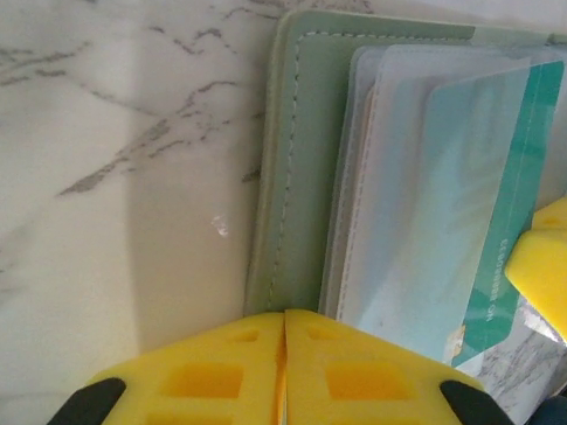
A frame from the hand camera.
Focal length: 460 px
**Question:** how far away is pixel (193, 324) from the camera in this shot
[A] 4.0 cm [B] 32.8 cm [C] 16.3 cm [D] 8.1 cm
**Answer:** [D]

**Question:** Work out how far pixel (467, 295) is from the camera's viewpoint.
[A] 5.3 cm [B] 8.1 cm [C] 18.8 cm [D] 12.3 cm
**Answer:** [D]

**Question:** Tell me the distance from the viewpoint to pixel (195, 50).
[A] 3.7 cm [B] 6.3 cm [C] 10.5 cm [D] 17.7 cm
**Answer:** [B]

**Question:** Tell me how far into the scene pixel (201, 74) sits, measured from the camera.
[A] 6.4 cm [B] 3.1 cm
**Answer:** [A]

